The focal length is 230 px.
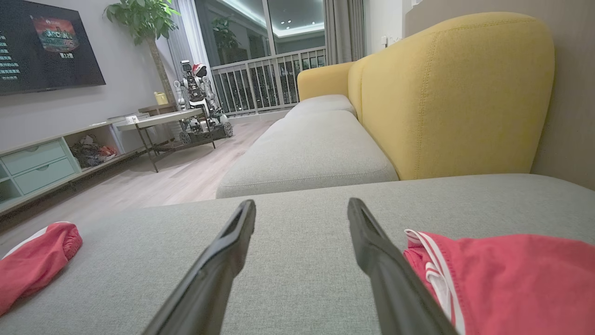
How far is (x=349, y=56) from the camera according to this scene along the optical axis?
3.381 metres

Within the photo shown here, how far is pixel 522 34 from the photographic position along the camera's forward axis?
0.442 metres

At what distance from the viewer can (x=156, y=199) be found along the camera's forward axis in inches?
61.30

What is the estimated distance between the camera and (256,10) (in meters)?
3.581

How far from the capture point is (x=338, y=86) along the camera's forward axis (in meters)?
2.699

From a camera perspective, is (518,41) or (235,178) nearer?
(518,41)

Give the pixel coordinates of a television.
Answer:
(41, 41)

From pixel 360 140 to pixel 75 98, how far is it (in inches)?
114.30

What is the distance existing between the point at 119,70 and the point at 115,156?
1196 mm

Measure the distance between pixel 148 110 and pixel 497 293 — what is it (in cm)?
346.3

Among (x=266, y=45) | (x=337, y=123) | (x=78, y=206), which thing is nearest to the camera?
(x=337, y=123)

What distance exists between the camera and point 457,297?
0.633ft

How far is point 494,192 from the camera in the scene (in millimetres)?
377

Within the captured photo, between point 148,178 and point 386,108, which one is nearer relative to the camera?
point 386,108

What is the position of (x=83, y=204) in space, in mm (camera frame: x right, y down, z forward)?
(-1646, 136, 1708)

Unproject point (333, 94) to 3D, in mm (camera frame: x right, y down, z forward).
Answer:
(410, -1057, 2642)

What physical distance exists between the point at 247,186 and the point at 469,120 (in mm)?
588

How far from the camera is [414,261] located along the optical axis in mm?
242
